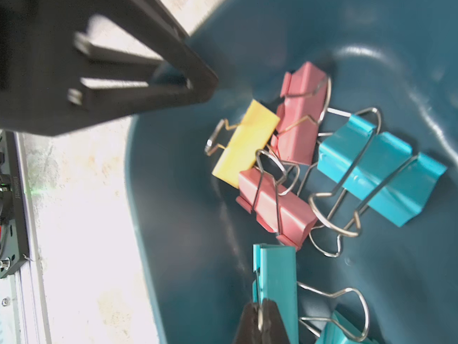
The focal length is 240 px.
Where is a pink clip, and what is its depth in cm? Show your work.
Position in the image: (305, 90)
Edges: (278, 107), (323, 117)
Size in pixels = √((323 - 278)² + (117 - 107)²) = 46 px
Physical size ≈ 2.8 cm
Distance from the camera = focal length · physical size / size in pixels = 240 · 2.8 / 46 = 14.6 cm
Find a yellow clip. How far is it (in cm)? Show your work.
Position in the image: (256, 127)
Edges: (215, 176), (260, 104)
Size in pixels = √((260 - 215)² + (176 - 104)²) = 85 px
Physical size ≈ 5.1 cm
Distance from the camera = focal length · physical size / size in pixels = 240 · 5.1 / 85 = 14.4 cm
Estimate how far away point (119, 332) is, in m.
0.223
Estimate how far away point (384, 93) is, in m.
0.131
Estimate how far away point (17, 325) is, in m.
0.315
